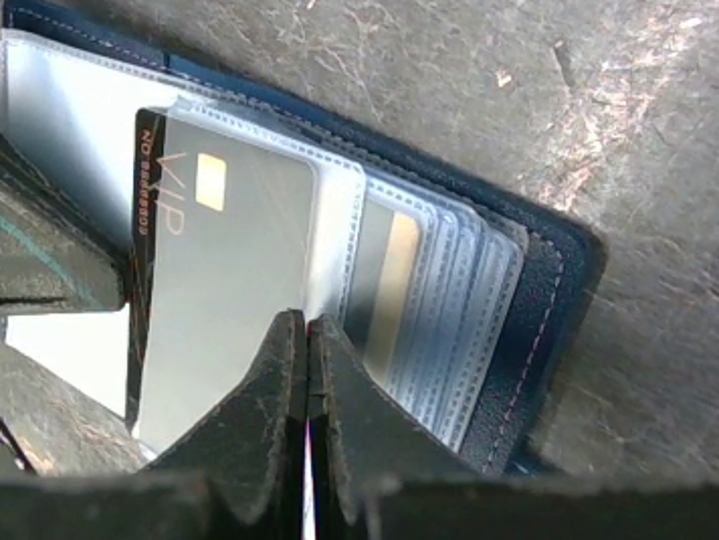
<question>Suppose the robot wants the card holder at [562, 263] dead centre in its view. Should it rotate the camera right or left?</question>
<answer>right</answer>
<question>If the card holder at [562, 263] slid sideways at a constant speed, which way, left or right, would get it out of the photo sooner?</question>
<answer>right</answer>
